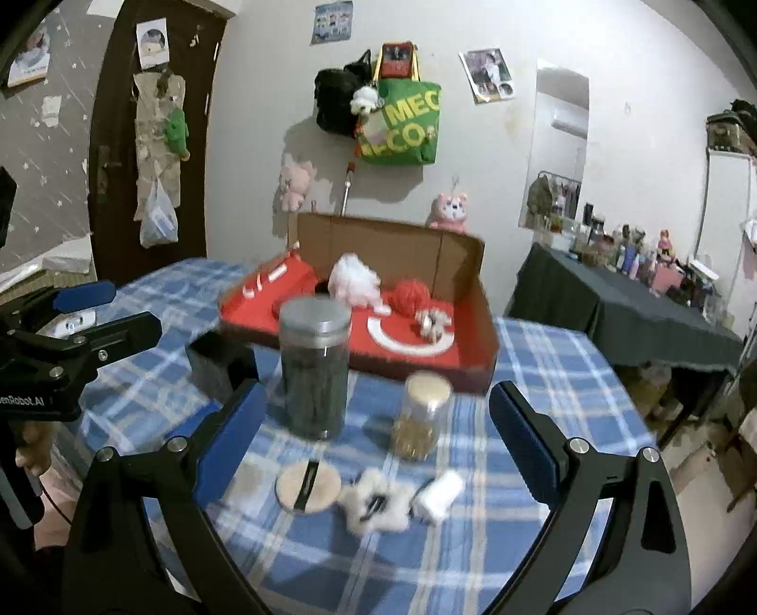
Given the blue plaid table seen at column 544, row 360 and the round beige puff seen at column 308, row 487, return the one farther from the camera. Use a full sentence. Comparing the blue plaid table seen at column 544, row 360 with the round beige puff seen at column 308, row 487, the object at greater depth is the blue plaid table.
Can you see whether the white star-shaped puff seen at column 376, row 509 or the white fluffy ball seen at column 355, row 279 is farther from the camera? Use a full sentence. Measured from the camera, the farther of the white star-shaped puff seen at column 376, row 509 and the white fluffy ball seen at column 355, row 279 is the white fluffy ball.
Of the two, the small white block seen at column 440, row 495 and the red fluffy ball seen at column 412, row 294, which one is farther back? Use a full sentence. Ranking the small white block seen at column 440, row 495 and the red fluffy ball seen at column 412, row 294 by depth, the farther comes out as the red fluffy ball.
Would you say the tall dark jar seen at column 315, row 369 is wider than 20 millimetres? Yep.
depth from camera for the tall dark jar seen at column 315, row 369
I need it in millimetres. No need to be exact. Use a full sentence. The depth at the tall dark jar seen at column 315, row 369 is 212 millimetres.
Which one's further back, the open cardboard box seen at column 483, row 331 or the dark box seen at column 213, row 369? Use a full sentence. Checking the open cardboard box seen at column 483, row 331 against the dark box seen at column 213, row 369, the farther from the camera turns out to be the open cardboard box.
